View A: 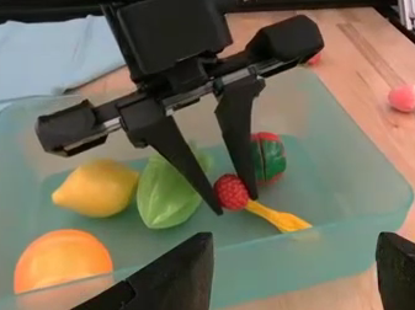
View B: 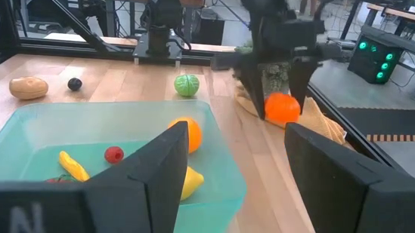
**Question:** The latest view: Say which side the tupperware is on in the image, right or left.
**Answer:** Left

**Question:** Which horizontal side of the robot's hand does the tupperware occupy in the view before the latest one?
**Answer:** Right

